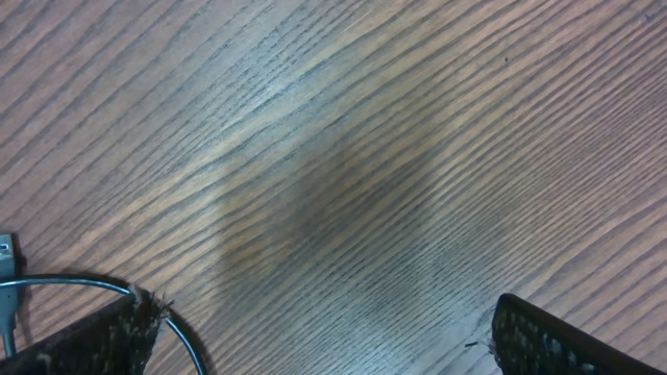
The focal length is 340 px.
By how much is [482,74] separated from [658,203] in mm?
124

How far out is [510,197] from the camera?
0.183 metres

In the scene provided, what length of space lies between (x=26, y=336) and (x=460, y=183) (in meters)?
0.251

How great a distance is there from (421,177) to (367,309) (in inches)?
3.11

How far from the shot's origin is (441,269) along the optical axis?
0.187 meters

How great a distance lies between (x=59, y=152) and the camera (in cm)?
17.3

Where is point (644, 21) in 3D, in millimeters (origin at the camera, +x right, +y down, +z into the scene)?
(162, -85, 174)

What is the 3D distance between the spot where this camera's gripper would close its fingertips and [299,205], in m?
0.090

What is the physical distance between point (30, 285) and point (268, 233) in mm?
131

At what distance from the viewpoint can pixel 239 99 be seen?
17.3cm

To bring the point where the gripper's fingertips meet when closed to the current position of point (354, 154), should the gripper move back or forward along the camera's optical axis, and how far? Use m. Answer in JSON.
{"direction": "forward", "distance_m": 0.083}

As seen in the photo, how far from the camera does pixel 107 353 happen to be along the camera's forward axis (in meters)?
0.074

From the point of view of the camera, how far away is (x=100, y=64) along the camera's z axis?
0.168m

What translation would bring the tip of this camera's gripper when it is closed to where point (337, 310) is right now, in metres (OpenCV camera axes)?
(0.004, 0.035, 0.093)

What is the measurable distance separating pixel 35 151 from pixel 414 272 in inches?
8.22

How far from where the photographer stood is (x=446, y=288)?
0.188m

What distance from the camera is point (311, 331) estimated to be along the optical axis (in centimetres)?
18.9

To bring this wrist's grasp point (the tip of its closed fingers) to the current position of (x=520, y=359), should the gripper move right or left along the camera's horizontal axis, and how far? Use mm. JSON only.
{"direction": "right", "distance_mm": 48}

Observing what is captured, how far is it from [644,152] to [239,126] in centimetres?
21.8

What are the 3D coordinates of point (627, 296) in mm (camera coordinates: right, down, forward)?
(170, 63, 192)

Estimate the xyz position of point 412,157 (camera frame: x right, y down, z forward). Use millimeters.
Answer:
(43, -15, 179)

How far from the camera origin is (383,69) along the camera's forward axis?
17.3 cm
